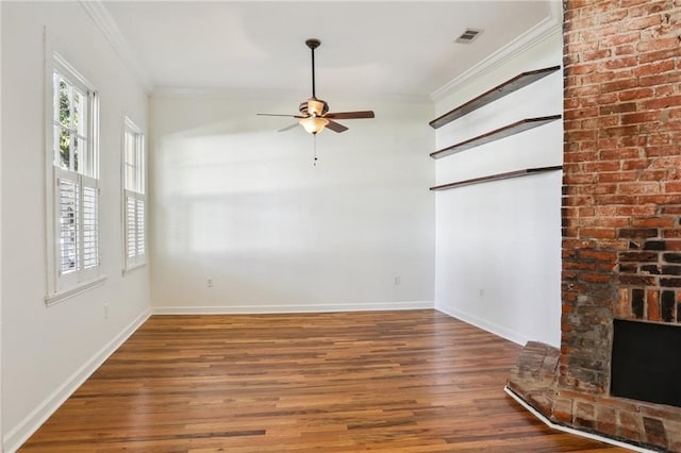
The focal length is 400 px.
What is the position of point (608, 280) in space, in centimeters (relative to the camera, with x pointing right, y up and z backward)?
(164, -33, -245)

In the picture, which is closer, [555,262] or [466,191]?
[555,262]

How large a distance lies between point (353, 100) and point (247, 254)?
8.27ft

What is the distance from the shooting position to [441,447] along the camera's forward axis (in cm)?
214

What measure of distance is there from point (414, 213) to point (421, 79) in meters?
1.76

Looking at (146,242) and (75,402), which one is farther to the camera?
(146,242)

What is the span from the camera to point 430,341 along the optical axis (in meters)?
4.02

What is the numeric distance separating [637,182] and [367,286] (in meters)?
3.59

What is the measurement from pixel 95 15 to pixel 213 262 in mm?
2996

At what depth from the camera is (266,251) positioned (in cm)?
532

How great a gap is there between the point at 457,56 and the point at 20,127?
12.4 ft

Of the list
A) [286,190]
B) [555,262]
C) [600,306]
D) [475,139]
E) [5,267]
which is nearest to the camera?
[5,267]

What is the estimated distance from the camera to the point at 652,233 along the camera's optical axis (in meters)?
2.33

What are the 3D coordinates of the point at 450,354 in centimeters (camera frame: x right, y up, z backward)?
(100, -116, -363)

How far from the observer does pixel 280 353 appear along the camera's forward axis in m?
3.64

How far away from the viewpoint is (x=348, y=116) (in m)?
3.82

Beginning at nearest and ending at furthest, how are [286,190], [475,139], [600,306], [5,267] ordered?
[5,267]
[600,306]
[475,139]
[286,190]

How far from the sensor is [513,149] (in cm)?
404

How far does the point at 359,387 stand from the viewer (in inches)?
114

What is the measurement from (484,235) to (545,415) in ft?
7.77

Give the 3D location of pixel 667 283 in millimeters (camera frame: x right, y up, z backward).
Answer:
(1876, -326, -2295)

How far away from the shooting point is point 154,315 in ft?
16.7

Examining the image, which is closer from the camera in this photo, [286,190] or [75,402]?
[75,402]
